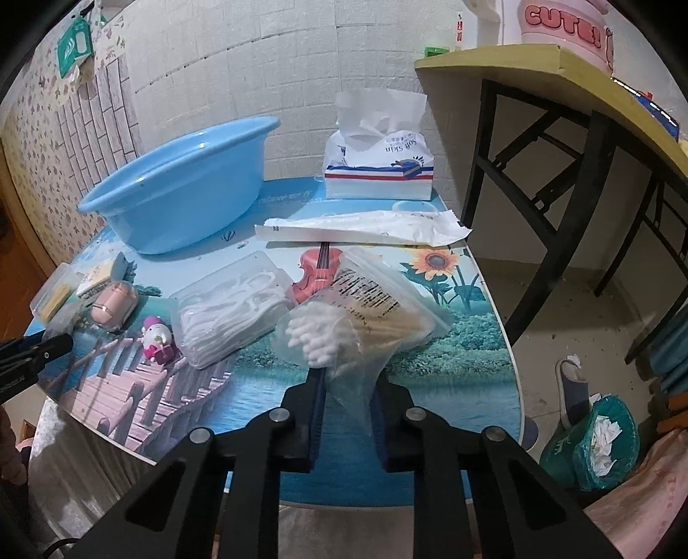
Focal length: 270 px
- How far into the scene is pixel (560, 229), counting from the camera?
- About 26.8 cm from the camera.
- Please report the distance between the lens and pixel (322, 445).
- Maybe 11.0 cm.
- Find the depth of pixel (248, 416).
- 12.0 cm, roughly.
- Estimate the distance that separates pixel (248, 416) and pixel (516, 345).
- It's about 88.8 cm.
